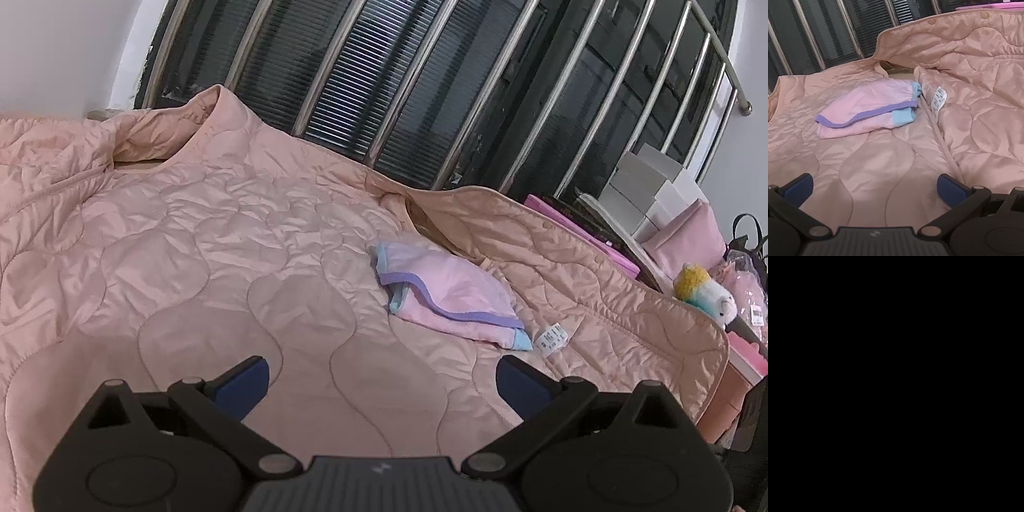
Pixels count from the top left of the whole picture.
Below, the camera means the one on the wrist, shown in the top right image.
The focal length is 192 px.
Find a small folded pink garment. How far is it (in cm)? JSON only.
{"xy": [868, 108], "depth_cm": 27.0}
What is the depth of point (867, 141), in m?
0.249
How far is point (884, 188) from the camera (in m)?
0.174
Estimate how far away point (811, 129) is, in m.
0.343
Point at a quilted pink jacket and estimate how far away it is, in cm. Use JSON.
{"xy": [992, 103], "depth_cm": 21.8}
